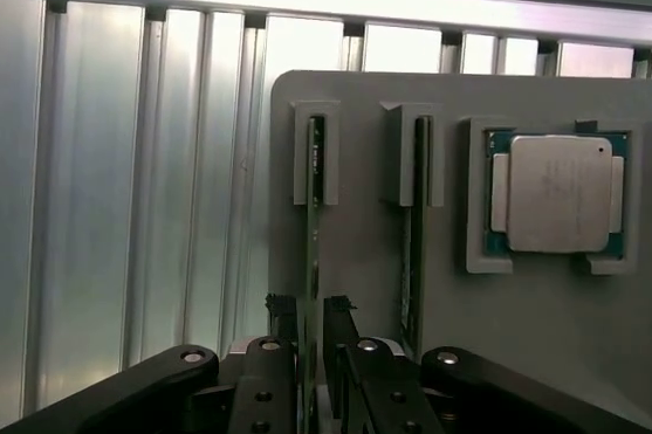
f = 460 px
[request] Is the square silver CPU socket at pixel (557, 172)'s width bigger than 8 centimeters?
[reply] No.
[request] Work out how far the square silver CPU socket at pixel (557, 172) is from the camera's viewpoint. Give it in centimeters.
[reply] 16.6 centimeters, roughly.
